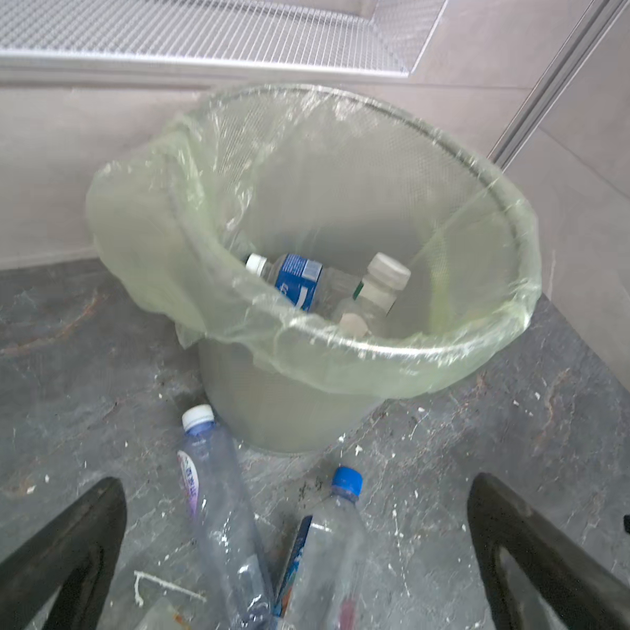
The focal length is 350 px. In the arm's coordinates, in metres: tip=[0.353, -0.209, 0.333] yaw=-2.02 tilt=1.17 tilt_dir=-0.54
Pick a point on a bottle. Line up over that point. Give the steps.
Bottle: pixel (220, 508)
Going straight down, the gripper lands at: (229, 583)
Error right in the picture ≈ -0.016 m
Error up in the picture ≈ 0.051 m
Picture right, in the arm's axes = (cos(yaw), sin(yaw)) = (cos(-2.02), sin(-2.02)) = (-0.434, -0.901)
Picture up, in the arm's axes = (-sin(yaw), cos(yaw)) = (0.901, -0.434)
Move = error right * picture right + error up * picture up = -0.016 * (-0.434, -0.901) + 0.051 * (0.901, -0.434) = (0.053, -0.008) m
Target = tip + move = (0.353, -0.209) + (0.053, -0.008) = (0.406, -0.217) m
Length of the move = sqrt(0.053^2 + (-0.008)^2) = 0.054 m
Lined up before the move (within 0.02 m)? 0.054 >= 0.02, so no
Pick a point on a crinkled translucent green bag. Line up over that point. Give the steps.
Crinkled translucent green bag: pixel (304, 169)
Going straight down, the gripper lands at: (229, 583)
Error right in the picture ≈ 0.030 m
Error up in the picture ≈ 0.308 m
Picture right, in the arm's axes = (cos(yaw), sin(yaw)) = (cos(-2.02), sin(-2.02)) = (-0.434, -0.901)
Picture up, in the arm's axes = (-sin(yaw), cos(yaw)) = (0.901, -0.434)
Move = error right * picture right + error up * picture up = 0.030 * (-0.434, -0.901) + 0.308 * (0.901, -0.434) = (0.264, -0.161) m
Target = tip + move = (0.353, -0.209) + (0.264, -0.161) = (0.617, -0.370) m
Length of the move = sqrt(0.264^2 + (-0.161)^2) = 0.309 m
Lined up before the move (within 0.02 m)? 0.309 >= 0.02, so no
